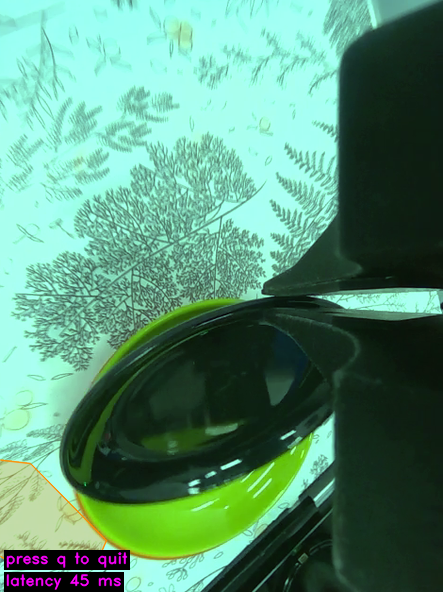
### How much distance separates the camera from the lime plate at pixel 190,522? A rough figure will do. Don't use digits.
two hundred fifteen millimetres

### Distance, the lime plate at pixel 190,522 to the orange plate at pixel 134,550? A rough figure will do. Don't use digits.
thirty-five millimetres

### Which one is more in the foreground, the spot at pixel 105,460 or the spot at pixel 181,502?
the spot at pixel 105,460

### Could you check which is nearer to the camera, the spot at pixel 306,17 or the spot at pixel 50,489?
the spot at pixel 50,489

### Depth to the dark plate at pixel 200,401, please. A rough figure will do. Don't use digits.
one hundred seventy-six millimetres

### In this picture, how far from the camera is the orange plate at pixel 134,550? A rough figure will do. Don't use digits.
one hundred ninety-four millimetres

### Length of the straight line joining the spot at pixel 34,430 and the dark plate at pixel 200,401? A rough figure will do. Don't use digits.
eighty-seven millimetres

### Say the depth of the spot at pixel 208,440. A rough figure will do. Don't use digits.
one hundred ninety-three millimetres

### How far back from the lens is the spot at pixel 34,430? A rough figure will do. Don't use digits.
one hundred eighty-six millimetres

